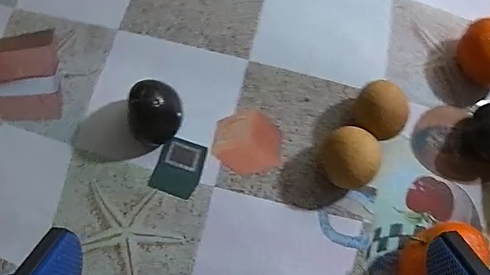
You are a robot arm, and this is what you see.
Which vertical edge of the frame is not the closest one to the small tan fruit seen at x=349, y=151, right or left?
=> left
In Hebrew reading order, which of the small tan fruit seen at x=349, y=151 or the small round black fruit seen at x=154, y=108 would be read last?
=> the small round black fruit
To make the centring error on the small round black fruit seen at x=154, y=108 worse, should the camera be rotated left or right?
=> right
